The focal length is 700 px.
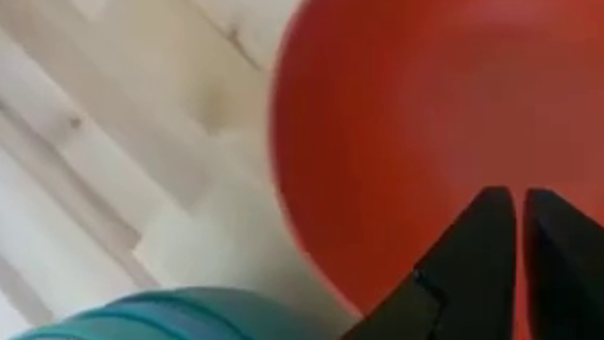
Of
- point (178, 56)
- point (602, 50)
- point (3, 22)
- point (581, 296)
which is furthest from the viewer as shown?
point (3, 22)

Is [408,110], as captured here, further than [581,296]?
Yes

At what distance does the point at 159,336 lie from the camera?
0.268 m

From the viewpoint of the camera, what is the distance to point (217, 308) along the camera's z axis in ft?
0.960

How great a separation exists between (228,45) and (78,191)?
0.131 meters

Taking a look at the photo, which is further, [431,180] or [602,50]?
[431,180]

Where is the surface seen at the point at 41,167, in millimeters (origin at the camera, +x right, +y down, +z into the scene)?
(-145, -3, 441)

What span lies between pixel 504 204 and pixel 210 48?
0.286 metres

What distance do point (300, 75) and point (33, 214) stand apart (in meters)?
0.252

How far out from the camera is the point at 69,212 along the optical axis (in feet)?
1.415

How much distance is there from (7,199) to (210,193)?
15.3cm

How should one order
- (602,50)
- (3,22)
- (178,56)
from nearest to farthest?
(602,50) → (178,56) → (3,22)

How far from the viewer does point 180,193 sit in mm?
384

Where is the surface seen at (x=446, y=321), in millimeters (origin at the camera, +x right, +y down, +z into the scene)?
(13, 14, 65)

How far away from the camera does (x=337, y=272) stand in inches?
9.95

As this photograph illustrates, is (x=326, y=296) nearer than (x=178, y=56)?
Yes

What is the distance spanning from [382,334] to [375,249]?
19.9cm

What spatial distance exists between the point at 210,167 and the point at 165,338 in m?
0.121

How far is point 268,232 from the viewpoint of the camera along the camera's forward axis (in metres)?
0.355

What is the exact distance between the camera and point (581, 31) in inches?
9.30

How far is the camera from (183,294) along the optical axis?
1.008ft

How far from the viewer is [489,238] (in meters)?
0.084

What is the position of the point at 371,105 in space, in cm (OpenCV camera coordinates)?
(2.8, -2.5, 27.4)
